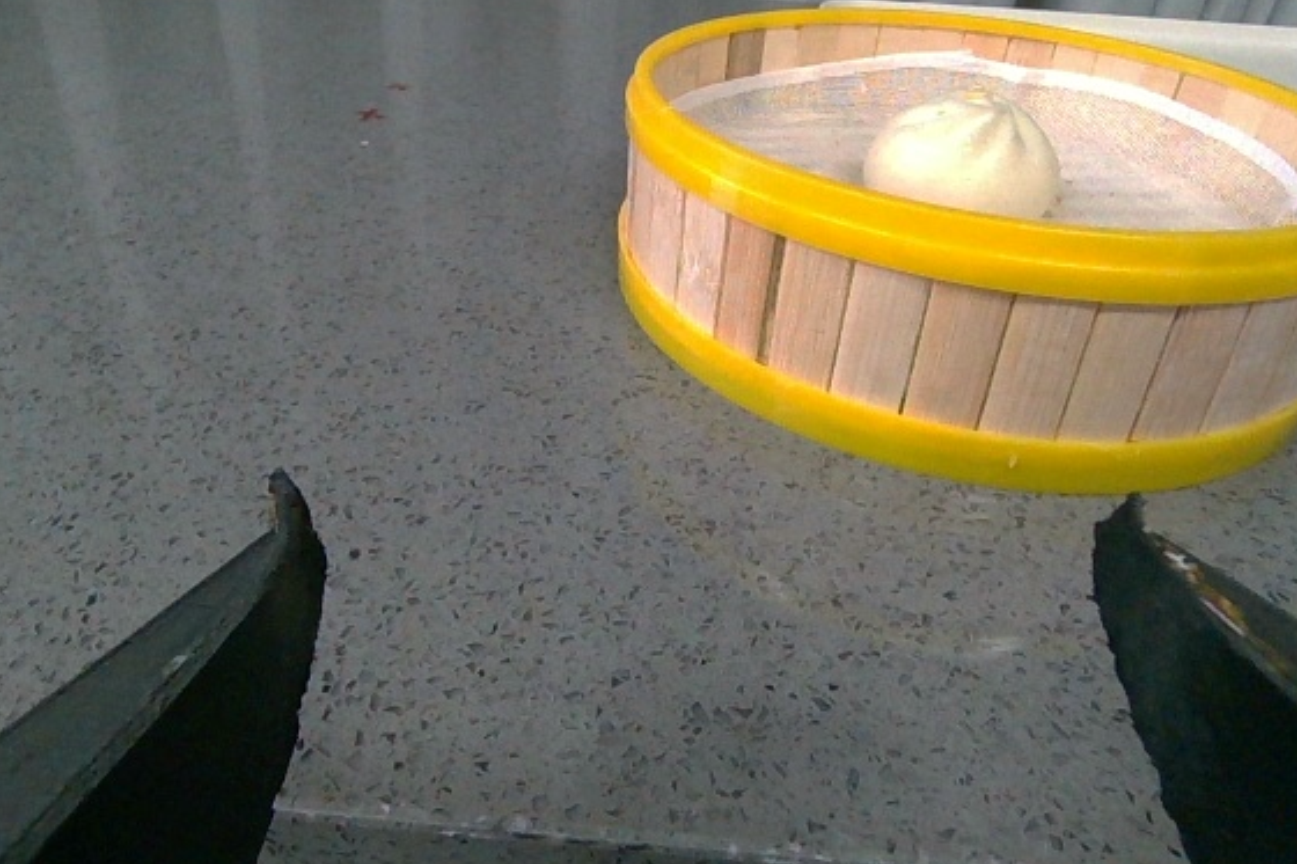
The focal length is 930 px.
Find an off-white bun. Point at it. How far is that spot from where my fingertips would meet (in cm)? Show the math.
Where the fingertips would meet: at (698, 549), depth: about 10.2 cm
Off-white bun: at (971, 149), depth: about 26.7 cm
Ahead = object depth - fingertip depth = 26.7 - 10.2 = 16.5 cm
Right of the fingertips: about 9.4 cm
Down from the fingertips: about -8.1 cm
Total distance = sqrt(ahead^2 + right^2 + down^2) = sqrt(16.5^2 + 9.4^2 + (-8.1)^2) = 20.6 cm
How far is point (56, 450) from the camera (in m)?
0.220
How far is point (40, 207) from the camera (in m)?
0.341
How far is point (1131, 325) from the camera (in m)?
0.199
